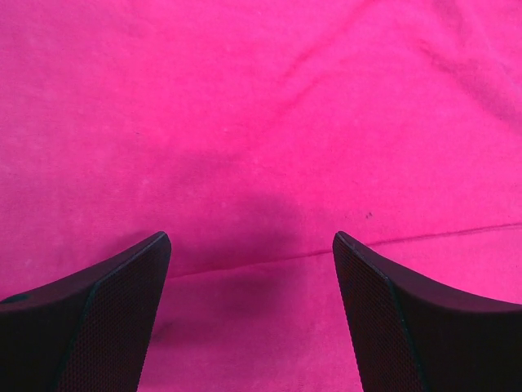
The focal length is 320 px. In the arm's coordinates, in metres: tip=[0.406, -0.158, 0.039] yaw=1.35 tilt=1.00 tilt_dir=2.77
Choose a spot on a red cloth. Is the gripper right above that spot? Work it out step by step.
Red cloth: pixel (250, 130)
Where the gripper would land: (241, 239)
Error right in the picture: about 0.005 m
Error up in the picture: about 0.060 m
Picture right, in the arm's axes = (cos(yaw), sin(yaw)) = (cos(1.35), sin(1.35)) = (0.219, 0.976)
Picture up, in the arm's axes = (-sin(yaw), cos(yaw)) = (-0.976, 0.219)
Move = error right * picture right + error up * picture up = 0.005 * (0.219, 0.976) + 0.060 * (-0.976, 0.219) = (-0.057, 0.018) m
New position = tip + move = (0.406, -0.158) + (-0.057, 0.018) = (0.349, -0.140) m
Distance to move = sqrt((-0.057)^2 + 0.018^2) = 0.060 m
Lined up (within 0.02 m)? 0.060 >= 0.02, so no
